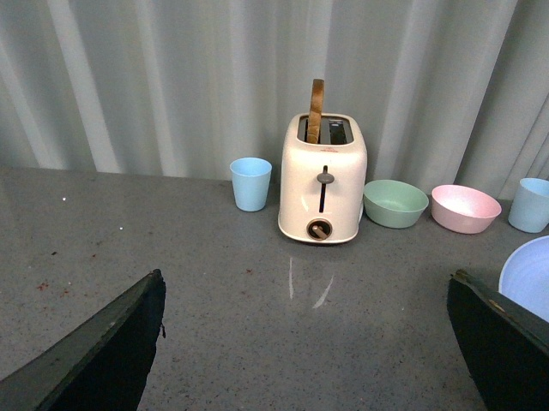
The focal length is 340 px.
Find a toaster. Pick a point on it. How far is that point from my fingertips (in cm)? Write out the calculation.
Where the fingertips would meet: pixel (304, 282), depth: about 10.2 cm
Toaster: pixel (322, 175), depth: about 47.7 cm
Ahead = object depth - fingertip depth = 47.7 - 10.2 = 37.5 cm
Right of the fingertips: about 5.9 cm
Down from the fingertips: about -6.9 cm
Distance = sqrt(ahead^2 + right^2 + down^2) = sqrt(37.5^2 + 5.9^2 + (-6.9)^2) = 38.6 cm
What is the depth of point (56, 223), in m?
0.61
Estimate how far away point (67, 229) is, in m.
0.60
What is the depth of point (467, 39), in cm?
56.1
